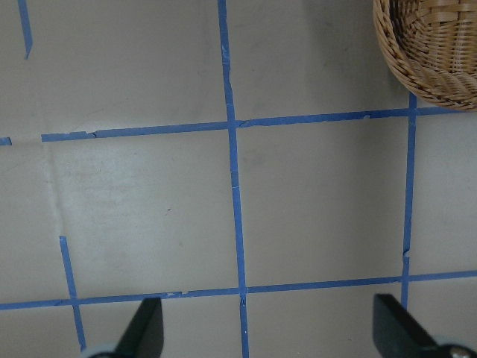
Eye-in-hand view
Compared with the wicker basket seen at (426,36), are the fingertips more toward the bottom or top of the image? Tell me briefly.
The fingertips are nearer the bottom of the image than the wicker basket seen at (426,36).
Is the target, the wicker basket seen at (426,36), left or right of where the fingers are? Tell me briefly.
It's right for the wicker basket.
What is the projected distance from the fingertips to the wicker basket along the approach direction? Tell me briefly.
I'd say 28.4 centimeters.
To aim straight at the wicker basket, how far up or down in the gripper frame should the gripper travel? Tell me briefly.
20.0 centimeters up.
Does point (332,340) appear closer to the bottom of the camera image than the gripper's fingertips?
Yes.
